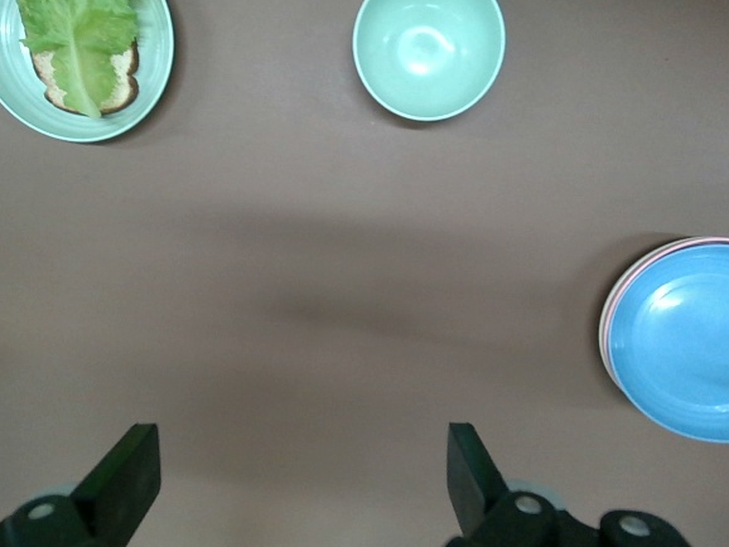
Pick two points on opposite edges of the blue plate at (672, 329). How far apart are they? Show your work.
Physical size ≈ 19.7 cm
Edges: (672, 252), (672, 430)
Apparent size = 430 − 252 = 178 px
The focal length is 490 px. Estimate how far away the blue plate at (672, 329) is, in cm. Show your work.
Distance = focal length × physical size / apparent size = 490 × 19.7 / 178 = 54.2 cm
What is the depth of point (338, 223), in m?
0.52
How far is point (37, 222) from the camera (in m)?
0.53
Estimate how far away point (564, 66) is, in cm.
47.8
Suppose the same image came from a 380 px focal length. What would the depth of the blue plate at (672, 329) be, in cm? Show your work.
Distance = focal length × physical size / apparent size = 380 × 19.7 / 178 = 42.1 cm
